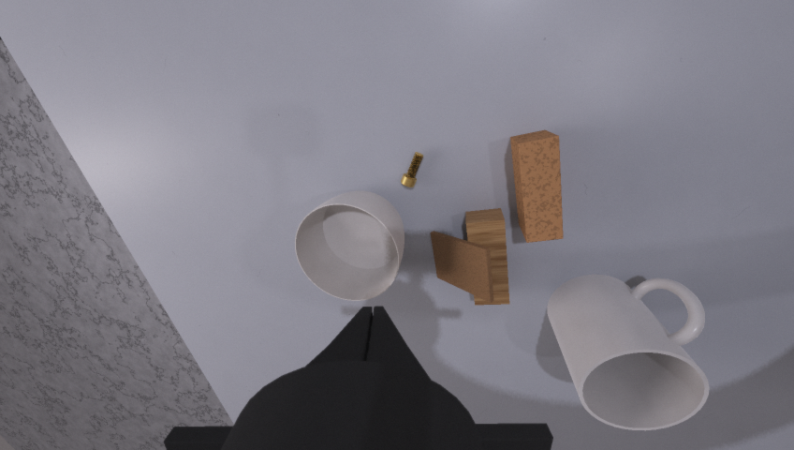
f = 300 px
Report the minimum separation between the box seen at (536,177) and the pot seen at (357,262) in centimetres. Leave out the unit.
11.8
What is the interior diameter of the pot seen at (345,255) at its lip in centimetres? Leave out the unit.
10.8
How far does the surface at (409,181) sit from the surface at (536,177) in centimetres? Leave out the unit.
12.0
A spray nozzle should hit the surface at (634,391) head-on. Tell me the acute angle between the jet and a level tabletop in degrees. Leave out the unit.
0
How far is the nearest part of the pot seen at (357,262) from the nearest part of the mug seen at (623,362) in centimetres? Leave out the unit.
17.5
